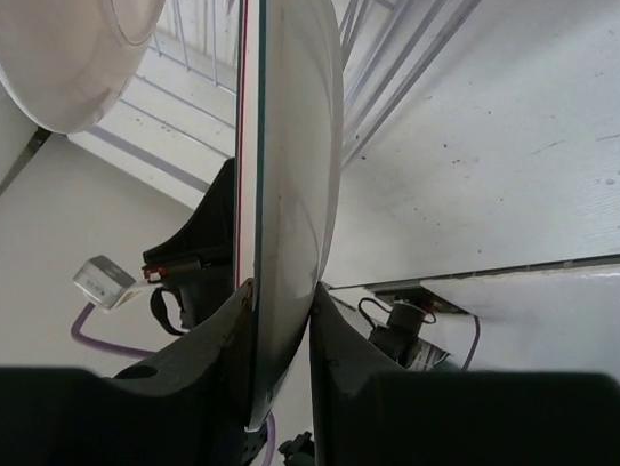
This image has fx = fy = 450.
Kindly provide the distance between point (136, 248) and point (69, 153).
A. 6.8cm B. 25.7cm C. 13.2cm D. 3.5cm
B
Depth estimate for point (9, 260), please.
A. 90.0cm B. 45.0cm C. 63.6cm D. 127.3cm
A
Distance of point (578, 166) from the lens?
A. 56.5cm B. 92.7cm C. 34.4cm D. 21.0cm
C
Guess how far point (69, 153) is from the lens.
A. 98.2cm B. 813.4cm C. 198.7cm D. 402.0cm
A
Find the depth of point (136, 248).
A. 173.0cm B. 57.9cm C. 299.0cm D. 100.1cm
D
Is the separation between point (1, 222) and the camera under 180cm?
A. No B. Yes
B
